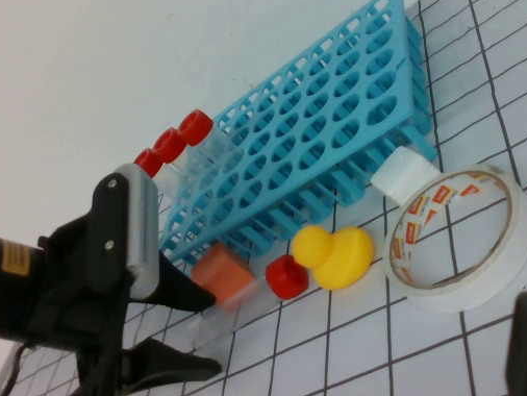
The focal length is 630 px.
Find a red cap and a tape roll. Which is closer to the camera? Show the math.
Red cap: pixel (287, 279), depth ~ 42.9 cm
Tape roll: pixel (458, 293), depth ~ 32.5 cm
Depths: 32.5 < 42.9
Closer to the camera: tape roll
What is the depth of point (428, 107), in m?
0.47
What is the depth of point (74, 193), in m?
0.84
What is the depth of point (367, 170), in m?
0.45
